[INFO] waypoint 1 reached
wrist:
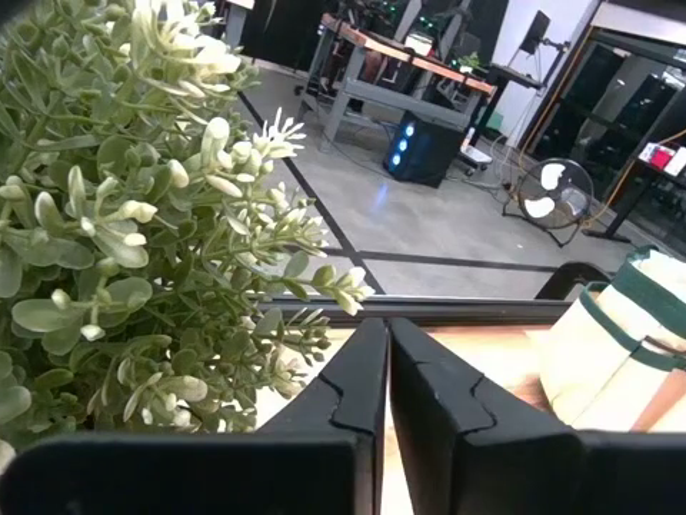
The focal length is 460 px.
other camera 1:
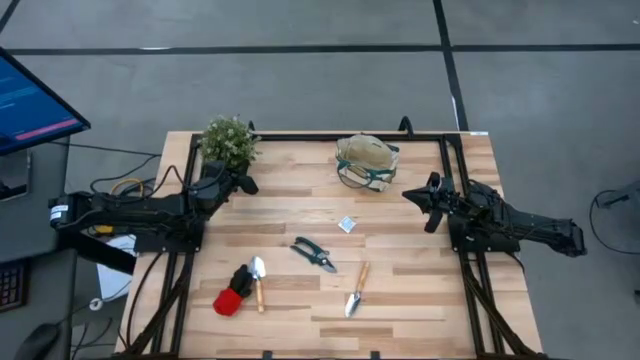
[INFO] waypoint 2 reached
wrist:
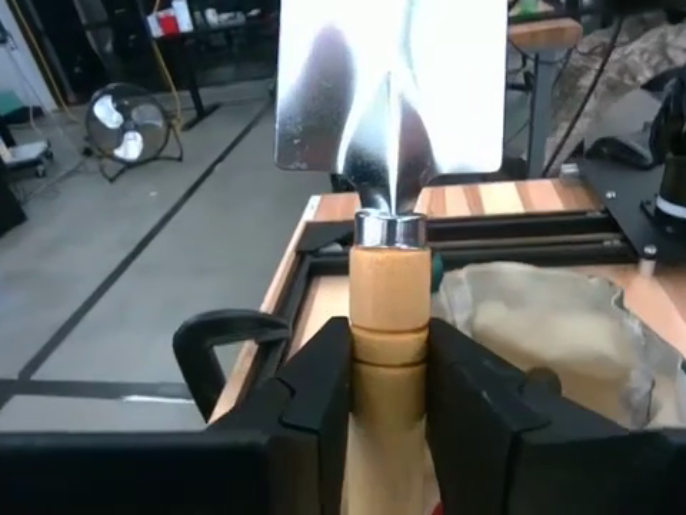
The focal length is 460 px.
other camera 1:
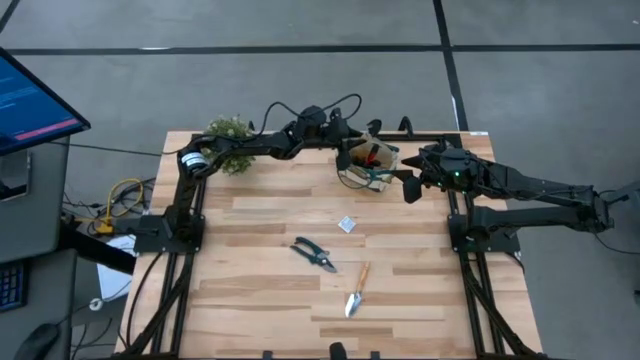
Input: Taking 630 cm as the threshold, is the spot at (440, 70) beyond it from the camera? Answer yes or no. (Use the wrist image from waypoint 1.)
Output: No.
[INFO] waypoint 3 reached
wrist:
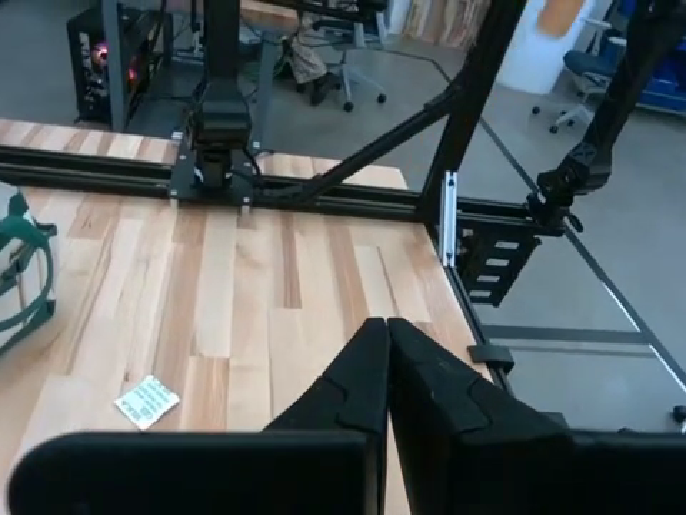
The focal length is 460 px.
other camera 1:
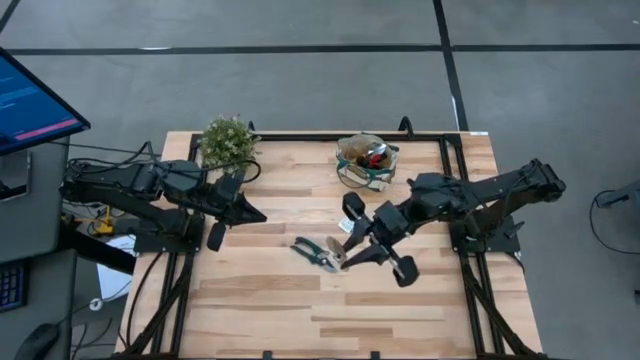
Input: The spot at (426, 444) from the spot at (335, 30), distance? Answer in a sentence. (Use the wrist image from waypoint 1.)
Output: The distance separating the spot at (426, 444) and the spot at (335, 30) is roughly 369.9 cm.
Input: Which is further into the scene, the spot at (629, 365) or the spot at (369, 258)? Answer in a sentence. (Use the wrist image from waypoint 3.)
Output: Out of the spot at (629, 365) and the spot at (369, 258), the one further from the camera is the spot at (629, 365).
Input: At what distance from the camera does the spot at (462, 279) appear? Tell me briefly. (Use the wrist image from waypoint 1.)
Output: The depth at the spot at (462, 279) is 253.7 cm.
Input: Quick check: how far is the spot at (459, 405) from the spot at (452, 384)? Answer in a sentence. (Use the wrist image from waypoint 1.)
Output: The actual distance between the spot at (459, 405) and the spot at (452, 384) is close to 0.7 cm.
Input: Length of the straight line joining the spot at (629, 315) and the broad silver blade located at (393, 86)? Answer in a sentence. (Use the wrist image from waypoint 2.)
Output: From the spot at (629, 315) to the broad silver blade located at (393, 86) it is 13.7 cm.
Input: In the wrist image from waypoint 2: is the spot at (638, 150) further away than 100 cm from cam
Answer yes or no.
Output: No.
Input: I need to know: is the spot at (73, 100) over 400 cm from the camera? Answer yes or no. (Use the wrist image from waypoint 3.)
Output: No.
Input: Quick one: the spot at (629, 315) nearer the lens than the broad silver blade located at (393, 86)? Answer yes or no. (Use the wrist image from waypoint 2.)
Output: No.
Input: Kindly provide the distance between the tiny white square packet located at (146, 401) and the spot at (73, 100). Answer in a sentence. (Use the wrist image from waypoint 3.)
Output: The actual distance between the tiny white square packet located at (146, 401) and the spot at (73, 100) is close to 263.4 cm.
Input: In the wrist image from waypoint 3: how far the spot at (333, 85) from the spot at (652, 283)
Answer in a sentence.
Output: In the real scene, the spot at (333, 85) and the spot at (652, 283) are separated by 236.8 cm, point to point.
